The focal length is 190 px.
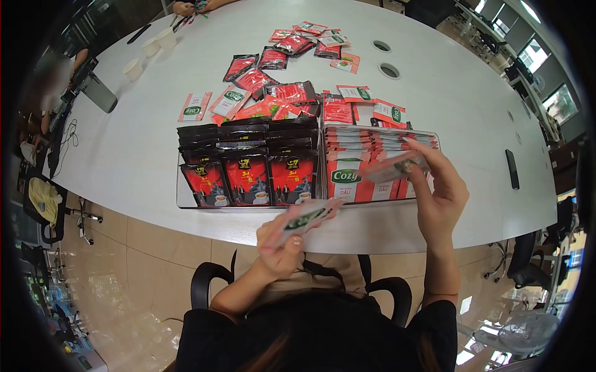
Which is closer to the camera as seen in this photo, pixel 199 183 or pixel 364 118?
pixel 199 183

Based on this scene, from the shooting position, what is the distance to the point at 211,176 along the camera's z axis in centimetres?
24.1

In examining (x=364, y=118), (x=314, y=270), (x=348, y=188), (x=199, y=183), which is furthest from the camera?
(x=314, y=270)

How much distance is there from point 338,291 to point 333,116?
39.9 centimetres

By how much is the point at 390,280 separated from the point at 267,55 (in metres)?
0.715

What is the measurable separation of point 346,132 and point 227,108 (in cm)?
23.0

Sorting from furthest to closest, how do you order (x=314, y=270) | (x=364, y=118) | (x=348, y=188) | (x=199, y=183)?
(x=314, y=270)
(x=364, y=118)
(x=348, y=188)
(x=199, y=183)

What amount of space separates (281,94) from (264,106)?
43mm

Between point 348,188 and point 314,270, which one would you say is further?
point 314,270

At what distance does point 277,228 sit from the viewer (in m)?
0.148

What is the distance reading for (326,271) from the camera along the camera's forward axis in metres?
0.426

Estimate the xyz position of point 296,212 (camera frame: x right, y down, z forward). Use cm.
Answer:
(-0.4, 2.0, 14.1)

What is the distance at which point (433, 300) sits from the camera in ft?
0.761

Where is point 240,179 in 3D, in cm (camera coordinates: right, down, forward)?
(-8.5, -0.7, 25.4)

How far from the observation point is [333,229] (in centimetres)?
29.0

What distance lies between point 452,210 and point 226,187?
0.930 feet

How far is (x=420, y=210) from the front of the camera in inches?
6.91

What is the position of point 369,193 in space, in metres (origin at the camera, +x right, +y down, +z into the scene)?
(0.107, 0.013, 0.288)

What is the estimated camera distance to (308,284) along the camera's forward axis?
1.300 feet

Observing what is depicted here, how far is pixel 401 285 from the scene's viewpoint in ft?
1.461

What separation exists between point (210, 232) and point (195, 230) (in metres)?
0.031

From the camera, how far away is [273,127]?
227mm
